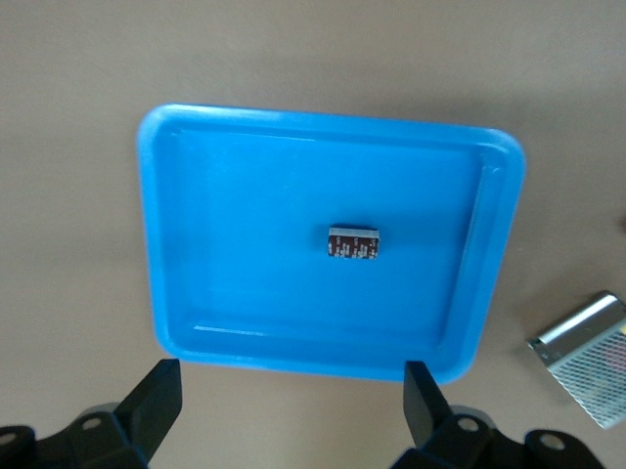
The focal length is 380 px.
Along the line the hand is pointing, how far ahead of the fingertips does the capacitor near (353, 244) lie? Approx. 0.188m.
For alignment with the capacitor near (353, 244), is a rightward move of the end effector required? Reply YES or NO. YES.
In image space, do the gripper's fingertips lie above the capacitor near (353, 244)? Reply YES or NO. NO.
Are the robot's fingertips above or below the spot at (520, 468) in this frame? Above.
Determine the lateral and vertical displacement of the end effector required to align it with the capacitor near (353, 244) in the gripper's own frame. Right 0.044m, then up 0.040m.
